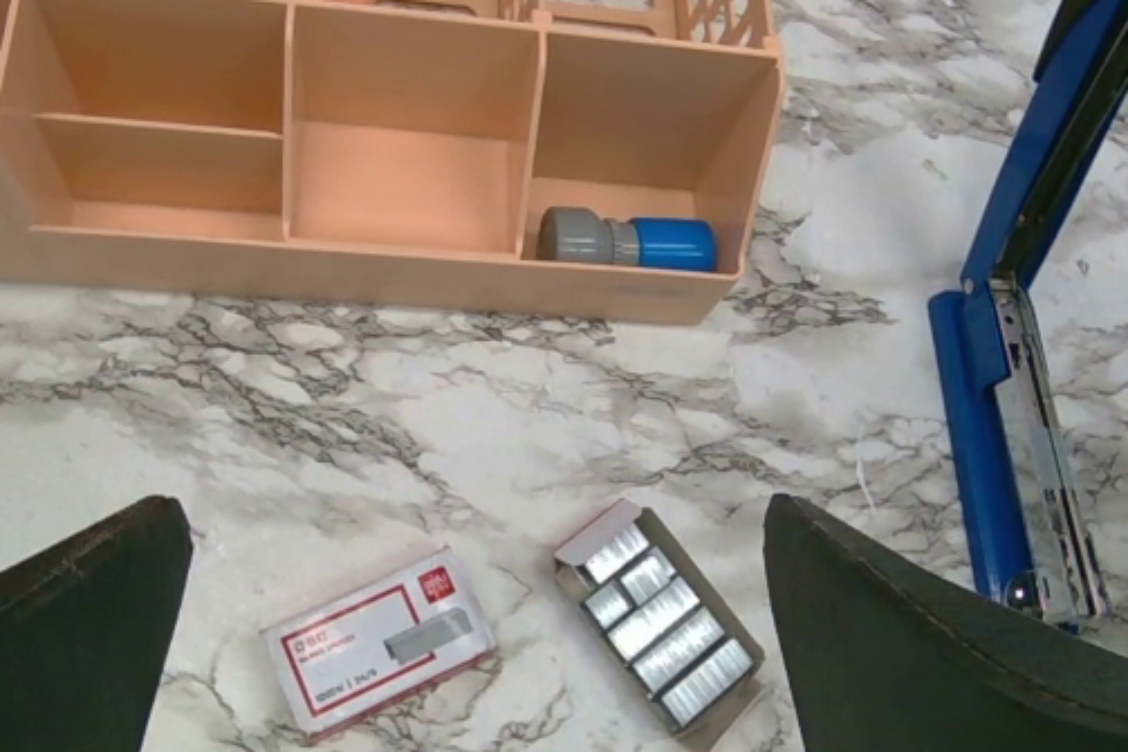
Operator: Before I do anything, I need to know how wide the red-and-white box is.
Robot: 1.4 in
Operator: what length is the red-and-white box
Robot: 2.6 in
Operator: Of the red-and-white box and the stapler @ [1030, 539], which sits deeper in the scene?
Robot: the stapler
